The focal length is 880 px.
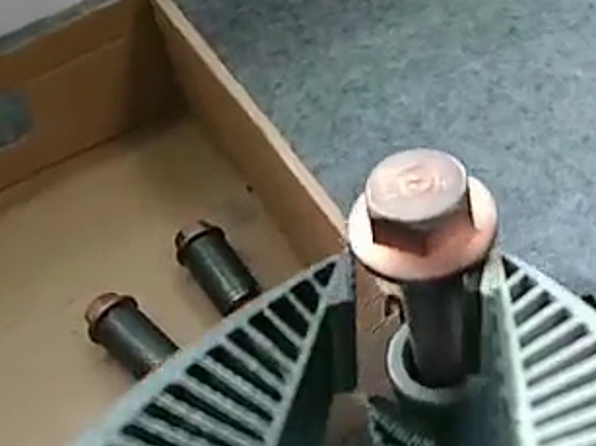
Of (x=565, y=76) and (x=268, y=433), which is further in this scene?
(x=565, y=76)

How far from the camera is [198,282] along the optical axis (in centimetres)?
31.5

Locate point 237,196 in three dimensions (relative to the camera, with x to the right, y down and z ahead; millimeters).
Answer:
(-24, -10, 353)

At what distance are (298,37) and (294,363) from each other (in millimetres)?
311

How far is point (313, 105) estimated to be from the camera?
0.373 metres

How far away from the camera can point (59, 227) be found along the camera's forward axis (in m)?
0.357

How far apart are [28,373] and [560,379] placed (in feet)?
0.847

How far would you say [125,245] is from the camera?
349mm

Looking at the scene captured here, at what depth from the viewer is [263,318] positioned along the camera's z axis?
0.113 meters

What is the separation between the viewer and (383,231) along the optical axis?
112 millimetres

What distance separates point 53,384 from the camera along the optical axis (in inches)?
12.49

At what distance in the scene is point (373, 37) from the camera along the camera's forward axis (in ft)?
1.294

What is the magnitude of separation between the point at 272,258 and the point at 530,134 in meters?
0.115

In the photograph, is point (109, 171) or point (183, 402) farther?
point (109, 171)

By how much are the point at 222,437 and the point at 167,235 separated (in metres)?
0.261

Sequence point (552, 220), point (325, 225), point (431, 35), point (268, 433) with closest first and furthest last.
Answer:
point (268, 433)
point (325, 225)
point (552, 220)
point (431, 35)

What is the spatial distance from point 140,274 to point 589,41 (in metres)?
0.213

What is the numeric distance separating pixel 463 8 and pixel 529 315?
0.315m

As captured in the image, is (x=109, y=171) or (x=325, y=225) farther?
(x=109, y=171)

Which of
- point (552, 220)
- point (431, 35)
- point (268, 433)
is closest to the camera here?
point (268, 433)

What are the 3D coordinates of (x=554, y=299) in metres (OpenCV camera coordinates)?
(0.031, 0.010, 0.107)

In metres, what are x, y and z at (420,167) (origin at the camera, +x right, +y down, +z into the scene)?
(0.016, -0.007, 0.113)

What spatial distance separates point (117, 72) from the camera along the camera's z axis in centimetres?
36.1
